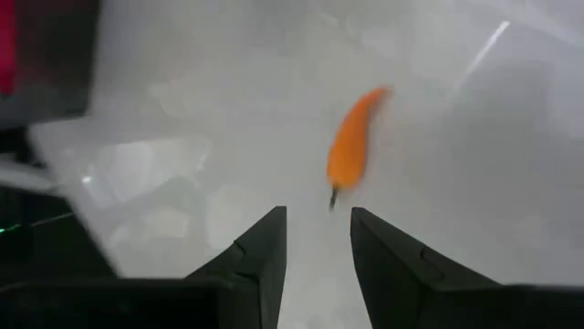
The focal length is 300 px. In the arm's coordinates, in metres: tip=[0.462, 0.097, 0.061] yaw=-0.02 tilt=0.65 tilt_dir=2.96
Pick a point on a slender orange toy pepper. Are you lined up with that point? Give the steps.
Slender orange toy pepper: pixel (348, 154)
Where the gripper would land if it went straight down: (380, 180)
Gap right in the picture ~ -0.013 m
Gap up in the picture ~ 0.014 m
Picture right, in the arm's axes = (cos(yaw), sin(yaw)) = (cos(-0.02), sin(-0.02)) = (1.000, -0.020)
Picture up, in the arm's axes = (-sin(yaw), cos(yaw)) = (0.020, 1.000)
Move = gap right * picture right + gap up * picture up = -0.013 * (1.000, -0.020) + 0.014 * (0.020, 1.000) = (-0.013, 0.014) m
New position = tip + move = (0.462, 0.097) + (-0.013, 0.014) = (0.449, 0.111) m
Length of the move = sqrt((-0.013)**2 + 0.014**2) = 0.019 m
Lined up (within 0.02 m)? 0.019 < 0.02, so yes
